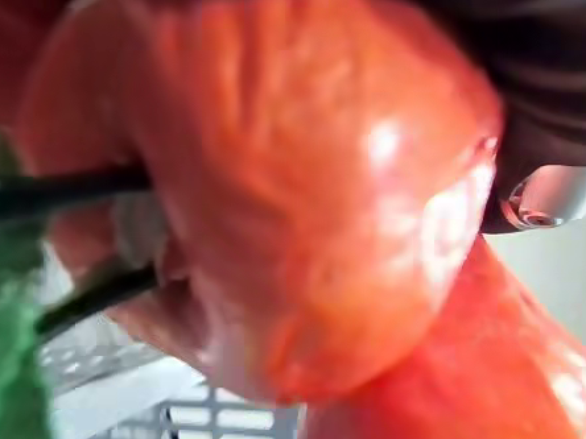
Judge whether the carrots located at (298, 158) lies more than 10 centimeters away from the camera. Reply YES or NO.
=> NO
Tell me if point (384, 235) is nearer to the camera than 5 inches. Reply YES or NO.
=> YES
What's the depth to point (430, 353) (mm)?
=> 61
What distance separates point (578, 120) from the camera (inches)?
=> 2.5
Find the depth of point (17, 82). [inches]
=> 2.7
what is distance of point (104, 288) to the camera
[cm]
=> 6.4
